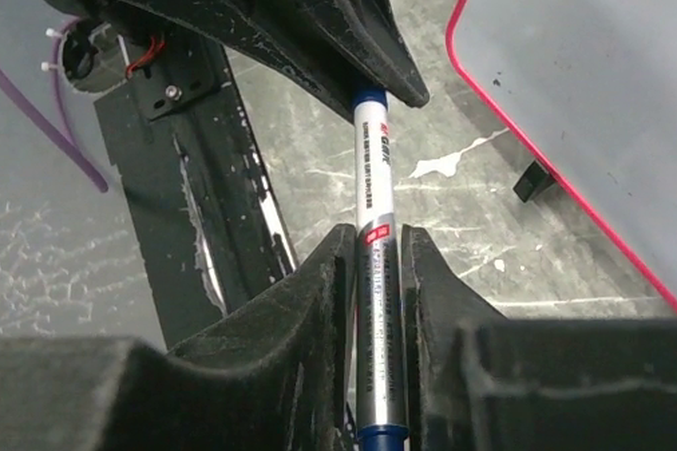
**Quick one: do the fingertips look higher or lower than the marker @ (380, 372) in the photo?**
higher

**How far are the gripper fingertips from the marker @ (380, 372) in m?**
~0.039m

